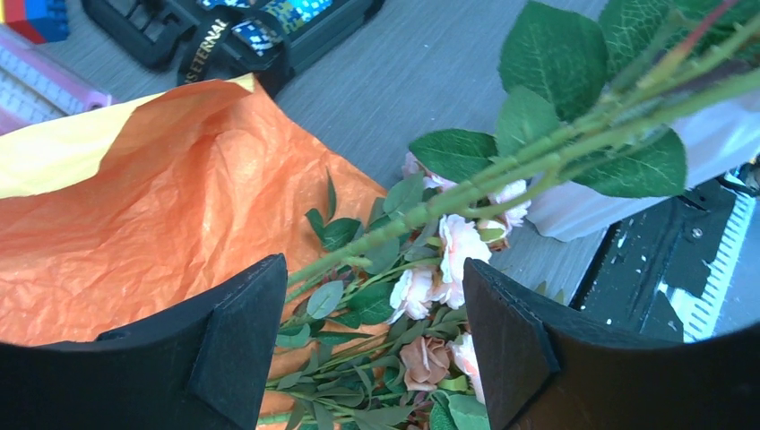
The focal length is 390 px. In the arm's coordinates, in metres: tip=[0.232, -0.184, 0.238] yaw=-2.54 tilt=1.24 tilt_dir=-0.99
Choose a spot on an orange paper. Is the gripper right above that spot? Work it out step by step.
Orange paper: pixel (122, 242)
Going straight down, the gripper lands at: (356, 318)
Error right in the image: about -0.218 m
Error up in the image: about 0.068 m
Image right, in the arm's axes = (cos(yaw), sin(yaw)) = (cos(-2.54), sin(-2.54)) = (-0.824, -0.566)
Image up, in the arm's axes = (-sin(yaw), cos(yaw)) = (0.566, -0.824)
Move = error right * image right + error up * image up = -0.218 * (-0.824, -0.566) + 0.068 * (0.566, -0.824) = (0.218, 0.067) m
New position = tip + move = (0.232, -0.184) + (0.218, 0.067) = (0.450, -0.117) m
Distance to move = sqrt(0.218^2 + 0.067^2) = 0.228 m
Lined up (within 0.02 m)? 0.228 >= 0.02, so no
